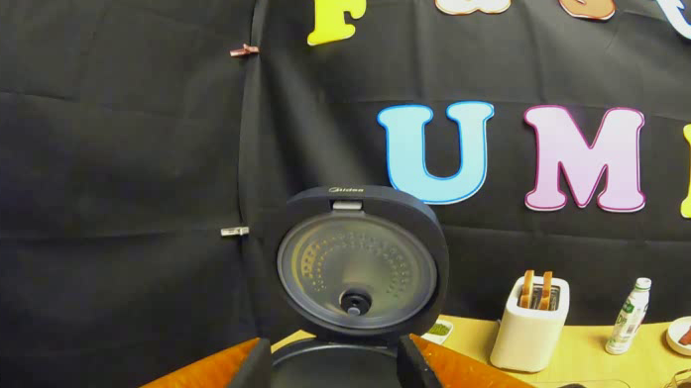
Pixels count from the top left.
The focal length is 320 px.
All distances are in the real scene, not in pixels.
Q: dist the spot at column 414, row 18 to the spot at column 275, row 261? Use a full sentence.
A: From the spot at column 414, row 18 to the spot at column 275, row 261 it is 88.6 centimetres.
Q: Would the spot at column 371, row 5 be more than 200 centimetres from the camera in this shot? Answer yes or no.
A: no
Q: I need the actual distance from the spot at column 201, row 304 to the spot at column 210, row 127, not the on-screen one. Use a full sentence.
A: The straight-line distance between the spot at column 201, row 304 and the spot at column 210, row 127 is 66.7 centimetres.
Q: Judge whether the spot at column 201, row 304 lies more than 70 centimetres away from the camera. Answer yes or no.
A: yes
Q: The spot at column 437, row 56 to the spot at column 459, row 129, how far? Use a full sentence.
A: The estimated distance from the spot at column 459, row 129 to the spot at column 437, row 56 is 25.4 centimetres.
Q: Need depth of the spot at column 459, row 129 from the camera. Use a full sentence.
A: From the viewpoint of this photo, the spot at column 459, row 129 is 80.6 centimetres away.
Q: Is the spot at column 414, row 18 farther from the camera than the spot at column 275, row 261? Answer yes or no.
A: yes
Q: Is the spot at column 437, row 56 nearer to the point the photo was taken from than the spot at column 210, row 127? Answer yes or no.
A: yes
